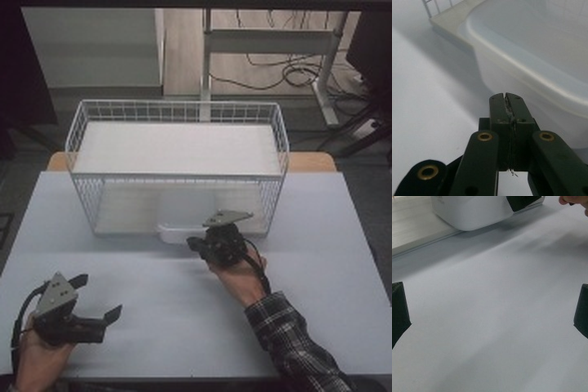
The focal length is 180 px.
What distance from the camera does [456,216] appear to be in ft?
0.816

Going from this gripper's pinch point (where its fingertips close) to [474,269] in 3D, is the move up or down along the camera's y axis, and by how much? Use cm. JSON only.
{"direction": "up", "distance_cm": 3.5}

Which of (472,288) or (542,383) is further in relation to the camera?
(472,288)

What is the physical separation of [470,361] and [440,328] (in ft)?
0.141

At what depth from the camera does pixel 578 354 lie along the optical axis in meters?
0.166

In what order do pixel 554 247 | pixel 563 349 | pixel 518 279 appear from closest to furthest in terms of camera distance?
pixel 563 349 → pixel 518 279 → pixel 554 247

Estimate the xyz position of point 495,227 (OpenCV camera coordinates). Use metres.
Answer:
(0.009, -0.116, 0.310)

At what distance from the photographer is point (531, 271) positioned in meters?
0.240

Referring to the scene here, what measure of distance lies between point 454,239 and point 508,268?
10.0 cm

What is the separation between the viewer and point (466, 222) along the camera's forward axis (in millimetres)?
252

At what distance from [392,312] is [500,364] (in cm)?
10.6

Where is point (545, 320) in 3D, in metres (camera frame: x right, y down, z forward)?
(0.058, 0.028, 0.189)

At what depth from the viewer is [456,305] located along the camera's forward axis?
0.189m

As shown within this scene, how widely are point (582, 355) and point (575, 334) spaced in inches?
0.85

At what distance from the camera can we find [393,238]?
0.234m

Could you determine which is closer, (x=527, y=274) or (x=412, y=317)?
(x=412, y=317)

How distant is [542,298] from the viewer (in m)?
0.209

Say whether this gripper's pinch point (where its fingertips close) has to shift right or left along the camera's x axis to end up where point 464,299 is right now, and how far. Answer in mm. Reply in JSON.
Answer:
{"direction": "left", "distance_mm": 32}

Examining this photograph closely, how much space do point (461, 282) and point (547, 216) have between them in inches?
9.81

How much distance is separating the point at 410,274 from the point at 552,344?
178 mm

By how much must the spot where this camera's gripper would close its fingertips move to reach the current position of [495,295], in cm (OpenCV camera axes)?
(0.3, -0.1, 9.3)

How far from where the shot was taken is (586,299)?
8.9 centimetres

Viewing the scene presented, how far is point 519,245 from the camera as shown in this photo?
0.280m

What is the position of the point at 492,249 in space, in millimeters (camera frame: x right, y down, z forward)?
(3, -66, 265)

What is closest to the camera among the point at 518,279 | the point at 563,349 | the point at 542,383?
the point at 542,383

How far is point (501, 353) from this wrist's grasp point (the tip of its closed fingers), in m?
0.070

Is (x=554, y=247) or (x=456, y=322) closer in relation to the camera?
(x=456, y=322)
